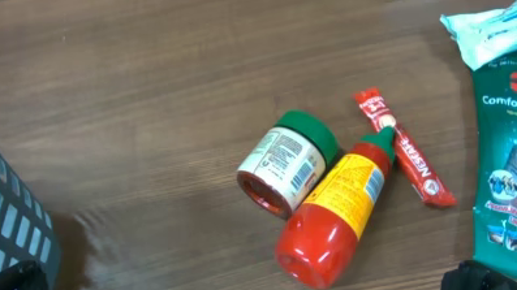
(1) Would a small leftward shift of the gripper, as seen by the wrist camera, take it toward or away from the green lid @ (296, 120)?
Solution: away from
(2) From the camera's viewpoint, would 'go right of the green cap @ (383, 138)' be a good hint for finding the green lid?
Solution: no
